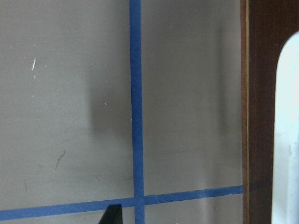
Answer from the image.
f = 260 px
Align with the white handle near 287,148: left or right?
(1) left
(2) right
2

